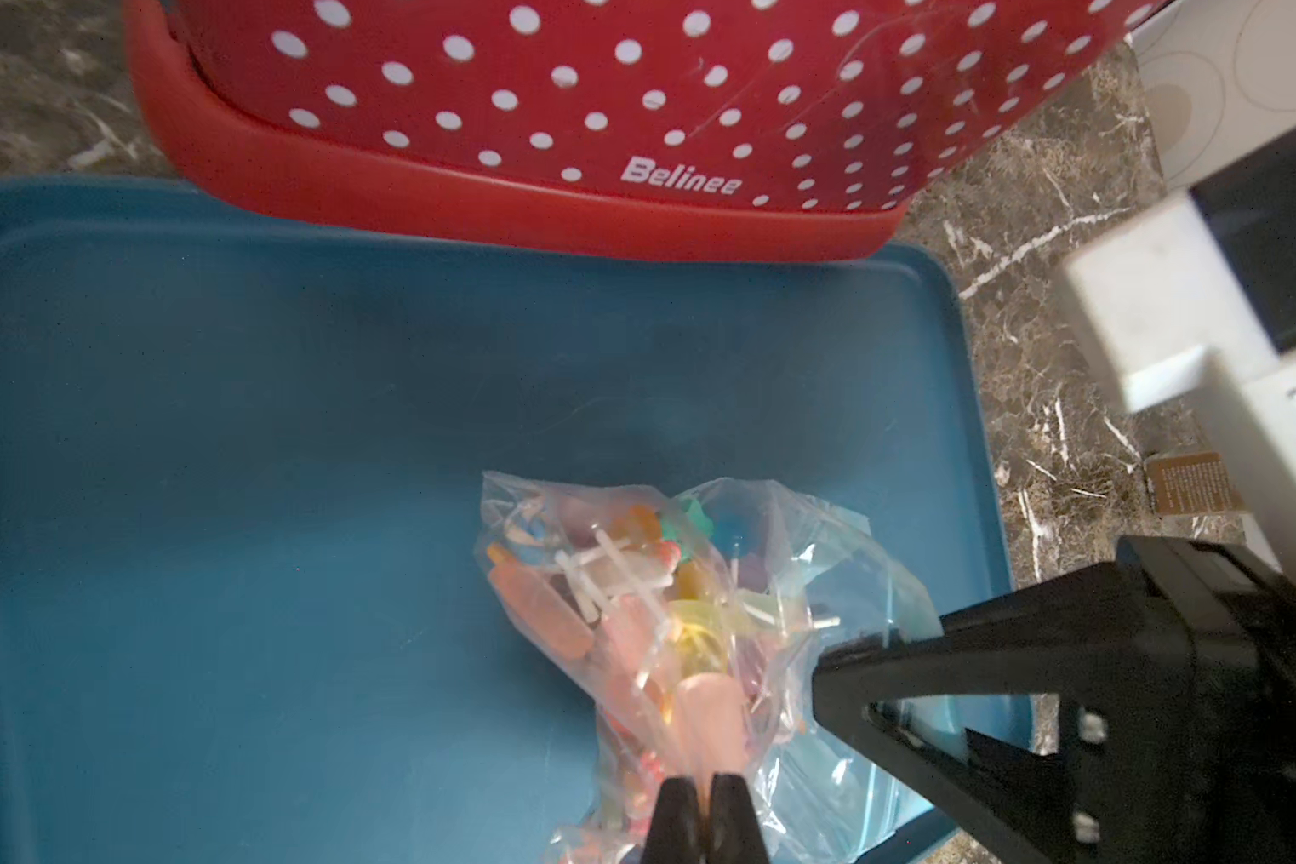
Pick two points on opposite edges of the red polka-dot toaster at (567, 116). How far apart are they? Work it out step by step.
True size ≈ 25.8 cm
Endpoints: (143, 116), (1024, 116)
Size in the image = 1024 - 143 = 881 px
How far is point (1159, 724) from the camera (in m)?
0.103
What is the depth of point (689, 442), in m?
0.229
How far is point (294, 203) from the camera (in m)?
0.159
